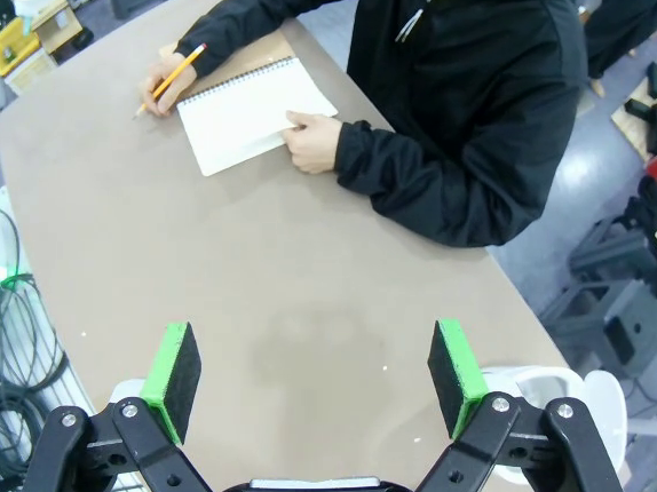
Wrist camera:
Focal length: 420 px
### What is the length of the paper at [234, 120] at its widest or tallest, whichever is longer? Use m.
0.212 metres

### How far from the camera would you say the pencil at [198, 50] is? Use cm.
55.7 centimetres

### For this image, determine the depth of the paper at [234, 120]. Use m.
0.603 metres

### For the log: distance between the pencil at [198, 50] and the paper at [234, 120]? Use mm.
123 millimetres

